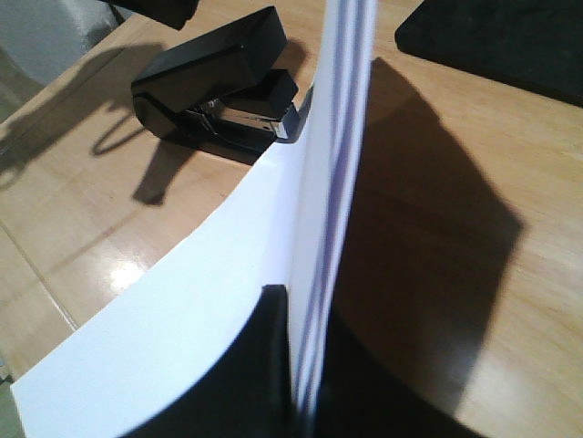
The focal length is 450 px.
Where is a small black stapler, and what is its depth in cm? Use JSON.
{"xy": [211, 95], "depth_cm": 23.5}
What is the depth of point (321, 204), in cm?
10.5
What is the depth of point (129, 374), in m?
0.232
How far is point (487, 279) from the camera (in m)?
0.211
